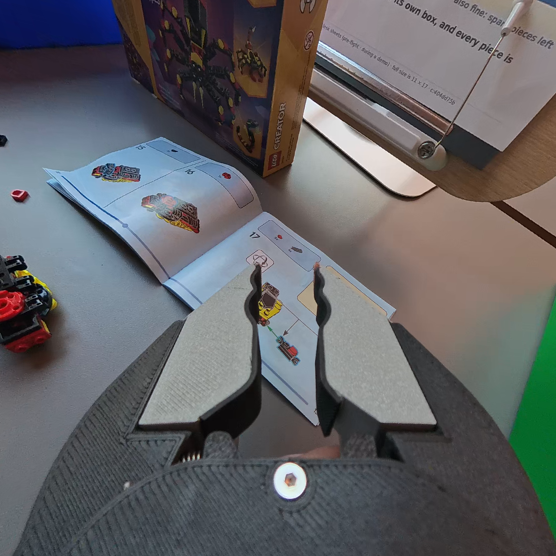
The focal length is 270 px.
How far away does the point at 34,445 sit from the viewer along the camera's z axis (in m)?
0.13

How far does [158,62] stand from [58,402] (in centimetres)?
29.0

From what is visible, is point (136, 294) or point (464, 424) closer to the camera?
point (464, 424)

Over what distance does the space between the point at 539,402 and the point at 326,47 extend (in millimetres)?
302

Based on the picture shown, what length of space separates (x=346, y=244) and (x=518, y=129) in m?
0.13

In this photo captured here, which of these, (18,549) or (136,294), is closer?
(18,549)

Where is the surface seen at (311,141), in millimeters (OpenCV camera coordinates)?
(38, -149, 309)

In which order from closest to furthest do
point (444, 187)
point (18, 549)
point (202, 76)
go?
point (18, 549) < point (444, 187) < point (202, 76)

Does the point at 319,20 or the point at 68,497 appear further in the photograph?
the point at 319,20

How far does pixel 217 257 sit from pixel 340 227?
113mm

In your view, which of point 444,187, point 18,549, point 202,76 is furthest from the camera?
point 202,76

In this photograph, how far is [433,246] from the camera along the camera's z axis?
250mm

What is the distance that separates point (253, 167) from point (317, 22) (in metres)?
0.11

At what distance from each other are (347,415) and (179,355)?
1.97 inches

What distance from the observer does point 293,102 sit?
22.4 centimetres

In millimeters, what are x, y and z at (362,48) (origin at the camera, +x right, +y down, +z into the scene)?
(66, -177, 220)

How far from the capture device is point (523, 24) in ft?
0.56

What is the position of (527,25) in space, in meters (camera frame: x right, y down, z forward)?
(0.154, -0.155, 0.171)

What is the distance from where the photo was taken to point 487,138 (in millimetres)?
190

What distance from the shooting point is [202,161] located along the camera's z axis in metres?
0.24

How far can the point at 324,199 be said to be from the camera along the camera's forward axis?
0.26m

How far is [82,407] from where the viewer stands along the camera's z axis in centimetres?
14.0

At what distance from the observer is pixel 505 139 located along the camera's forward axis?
18.5 cm
